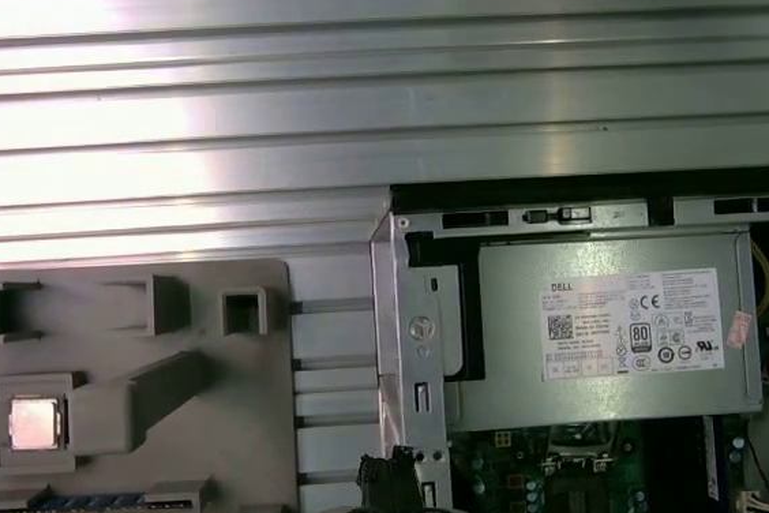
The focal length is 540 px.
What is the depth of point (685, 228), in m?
0.224
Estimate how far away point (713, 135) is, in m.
0.392
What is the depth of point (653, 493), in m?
0.363
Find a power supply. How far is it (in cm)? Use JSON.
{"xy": [603, 330], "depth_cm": 22.5}
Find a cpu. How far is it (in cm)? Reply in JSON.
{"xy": [36, 423], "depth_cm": 35.4}
